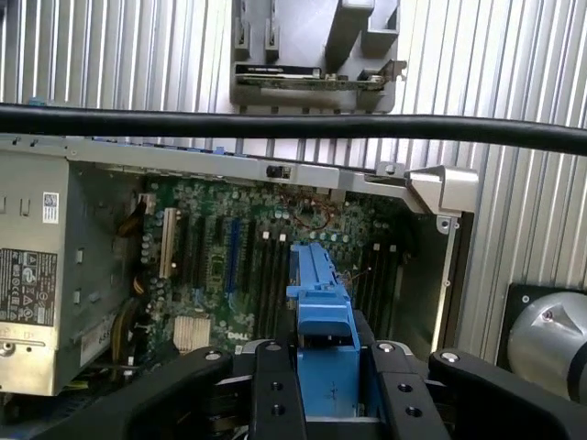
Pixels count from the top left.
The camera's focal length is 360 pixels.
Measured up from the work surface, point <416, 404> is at 15.2 inches.
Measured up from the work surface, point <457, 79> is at 0.0 inches.
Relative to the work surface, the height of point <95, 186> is 4.4 inches.
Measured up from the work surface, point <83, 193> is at 5.1 inches.
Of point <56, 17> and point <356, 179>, point <356, 179> is higher.
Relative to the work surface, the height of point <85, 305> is 4.5 inches.
